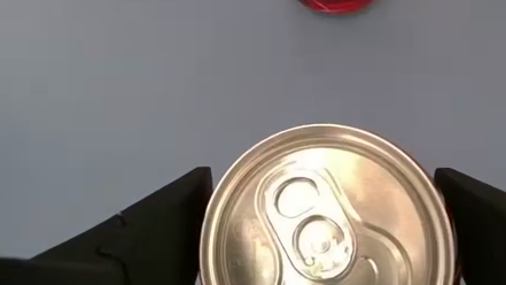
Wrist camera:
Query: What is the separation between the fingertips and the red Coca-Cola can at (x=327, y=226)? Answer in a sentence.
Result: The gap between the jaw tips and the red Coca-Cola can at (x=327, y=226) is about 2.7 centimeters.
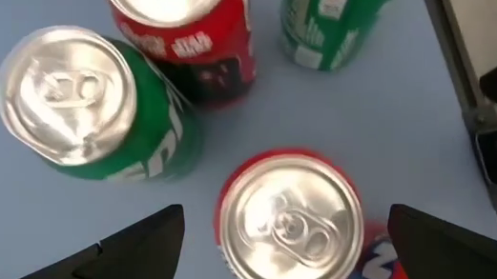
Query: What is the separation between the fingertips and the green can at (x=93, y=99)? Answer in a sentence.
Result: The gap between the jaw tips and the green can at (x=93, y=99) is about 8.5 centimeters.
